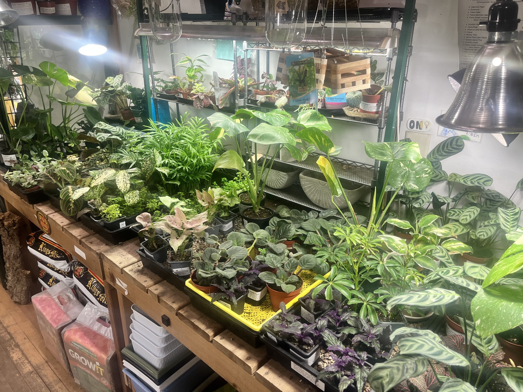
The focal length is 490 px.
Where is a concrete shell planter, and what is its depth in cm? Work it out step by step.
Pixel: (323, 190)
Endpoints: (300, 182), (361, 196)
Span in the image = sqrt((361 - 300)^2 + (196 - 182)^2) = 63 px
Physical span: about 26.6 cm
Distance = focal length * physical span / span in the image = 490 * 26.6 / 63 = 206.9 cm
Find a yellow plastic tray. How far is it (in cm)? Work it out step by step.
Pixel: (265, 306)
Endpoints: (187, 287), (329, 274)
Span in the image = sqrt((329 - 187)^2 + (287 - 274)^2) = 143 px
Physical span: about 45.5 cm
Distance = focal length * physical span / span in the image = 490 * 45.5 / 143 = 155.9 cm
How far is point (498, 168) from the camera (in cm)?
191.5
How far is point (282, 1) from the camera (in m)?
1.65
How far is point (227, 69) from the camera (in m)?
2.71
